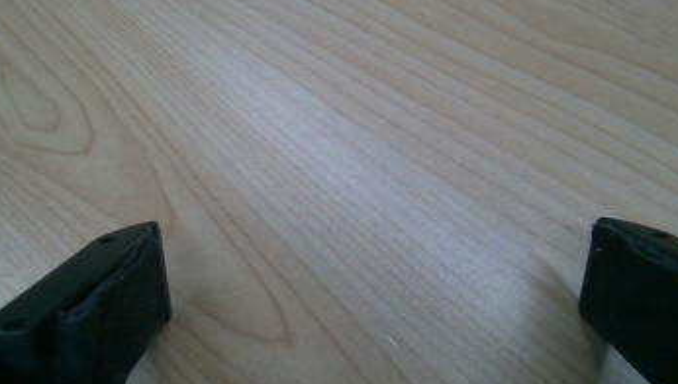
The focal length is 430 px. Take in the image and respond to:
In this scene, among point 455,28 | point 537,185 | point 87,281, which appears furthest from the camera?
point 455,28

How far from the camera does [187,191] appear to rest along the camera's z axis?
0.350ft

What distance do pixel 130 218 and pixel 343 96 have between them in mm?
65

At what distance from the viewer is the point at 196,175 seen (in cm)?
10.9

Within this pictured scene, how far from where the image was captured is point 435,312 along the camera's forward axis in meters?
0.09

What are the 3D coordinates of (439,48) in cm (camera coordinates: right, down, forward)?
(3.1, -4.4, 13.2)

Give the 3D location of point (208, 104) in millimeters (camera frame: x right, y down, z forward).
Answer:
(-37, -25, 120)

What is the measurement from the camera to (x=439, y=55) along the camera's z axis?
131 mm

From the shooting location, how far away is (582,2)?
0.14 metres

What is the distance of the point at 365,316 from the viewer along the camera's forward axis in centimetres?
9.3

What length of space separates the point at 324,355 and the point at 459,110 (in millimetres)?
76

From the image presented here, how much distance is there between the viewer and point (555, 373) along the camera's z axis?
0.09 m

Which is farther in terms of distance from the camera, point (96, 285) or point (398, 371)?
point (398, 371)

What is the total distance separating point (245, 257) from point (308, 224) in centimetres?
1.7

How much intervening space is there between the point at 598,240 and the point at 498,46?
7.6 centimetres

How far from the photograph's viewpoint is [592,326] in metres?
0.09

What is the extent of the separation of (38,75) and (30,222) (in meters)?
0.05

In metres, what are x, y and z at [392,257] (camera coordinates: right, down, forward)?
(0.013, 0.015, 0.099)

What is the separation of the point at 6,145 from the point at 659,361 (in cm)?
15.4

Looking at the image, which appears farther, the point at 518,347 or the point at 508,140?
the point at 508,140

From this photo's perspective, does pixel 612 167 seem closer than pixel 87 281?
No

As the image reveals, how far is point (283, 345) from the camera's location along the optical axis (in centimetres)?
8.9

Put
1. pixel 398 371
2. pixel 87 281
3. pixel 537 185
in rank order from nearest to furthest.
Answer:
pixel 87 281, pixel 398 371, pixel 537 185
